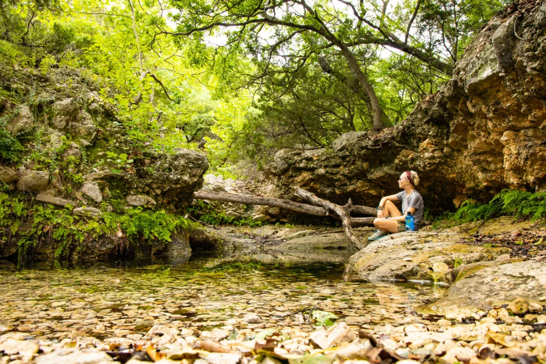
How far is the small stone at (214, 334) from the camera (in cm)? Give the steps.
Edges: (200, 332), (228, 336)
True size ≈ 18.3 cm
Size in pixels = √((228 - 200)² + (336 - 332)²) = 28 px
Focal length ≈ 300 px
Distance = focal length · true size / size in pixels = 300 · 18.3 / 28 = 196.1 cm
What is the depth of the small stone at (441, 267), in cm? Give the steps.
Edges: (432, 268), (449, 267)
True size ≈ 22.9 cm
Size in pixels = √((449 - 432)² + (268 - 267)²) = 17 px
Distance = focal length · true size / size in pixels = 300 · 22.9 / 17 = 404.1 cm
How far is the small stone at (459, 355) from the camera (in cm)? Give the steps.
Edges: (442, 357), (475, 353)
True size ≈ 15.6 cm
Size in pixels = √((475 - 442)² + (357 - 353)²) = 33 px
Distance = focal length · true size / size in pixels = 300 · 15.6 / 33 = 141.8 cm
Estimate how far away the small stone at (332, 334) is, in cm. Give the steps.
Edges: (310, 343), (352, 330)
True size ≈ 23.6 cm
Size in pixels = √((352 - 310)² + (343 - 330)²) = 44 px
Distance = focal length · true size / size in pixels = 300 · 23.6 / 44 = 160.9 cm
